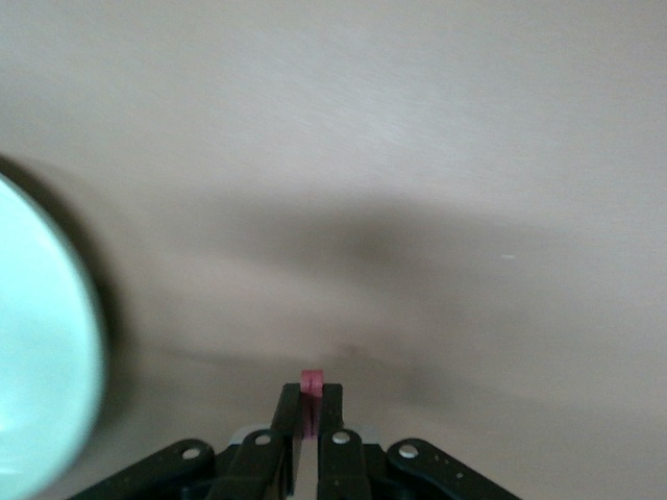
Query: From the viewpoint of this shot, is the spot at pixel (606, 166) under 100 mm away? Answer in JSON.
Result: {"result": false}
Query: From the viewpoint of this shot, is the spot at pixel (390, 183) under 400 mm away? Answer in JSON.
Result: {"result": true}
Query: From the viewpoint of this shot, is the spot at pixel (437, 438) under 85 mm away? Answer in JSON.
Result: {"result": false}
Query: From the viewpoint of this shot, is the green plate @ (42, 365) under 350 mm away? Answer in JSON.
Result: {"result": true}
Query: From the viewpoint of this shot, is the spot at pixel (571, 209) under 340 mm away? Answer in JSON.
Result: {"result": true}
